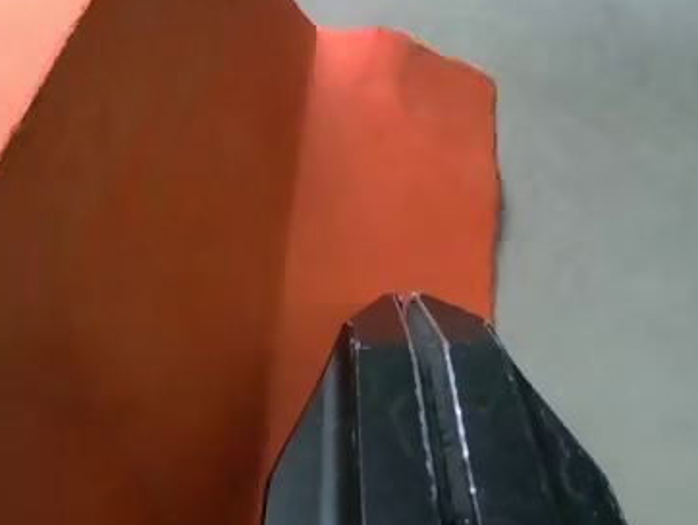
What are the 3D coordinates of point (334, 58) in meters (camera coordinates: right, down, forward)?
(-0.003, -0.036, 0.134)

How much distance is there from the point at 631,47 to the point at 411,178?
79 mm

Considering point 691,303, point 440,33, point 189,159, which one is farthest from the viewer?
point 440,33

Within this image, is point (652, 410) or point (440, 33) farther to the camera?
point (440, 33)

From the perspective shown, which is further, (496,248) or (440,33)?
(440,33)

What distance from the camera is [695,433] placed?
0.111 meters

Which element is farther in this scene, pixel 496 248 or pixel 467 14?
pixel 467 14

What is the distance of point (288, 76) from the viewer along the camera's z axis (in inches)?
4.87

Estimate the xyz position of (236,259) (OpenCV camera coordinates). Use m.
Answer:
(-0.015, 0.000, 0.099)

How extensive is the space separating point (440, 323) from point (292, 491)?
2.5cm

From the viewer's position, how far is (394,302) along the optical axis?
9.3cm

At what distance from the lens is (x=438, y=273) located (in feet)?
0.365

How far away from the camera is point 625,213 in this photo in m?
0.136

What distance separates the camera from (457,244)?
0.115 m

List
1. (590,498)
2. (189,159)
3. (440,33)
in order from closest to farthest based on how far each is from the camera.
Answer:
(590,498)
(189,159)
(440,33)

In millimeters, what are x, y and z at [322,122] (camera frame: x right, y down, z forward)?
(-4, -23, 125)

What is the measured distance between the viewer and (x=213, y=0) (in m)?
0.112

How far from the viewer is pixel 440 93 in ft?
0.439

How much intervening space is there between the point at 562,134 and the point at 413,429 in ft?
0.317

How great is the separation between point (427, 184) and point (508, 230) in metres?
0.017

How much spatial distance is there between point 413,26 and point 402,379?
108mm

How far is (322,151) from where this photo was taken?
0.122 metres
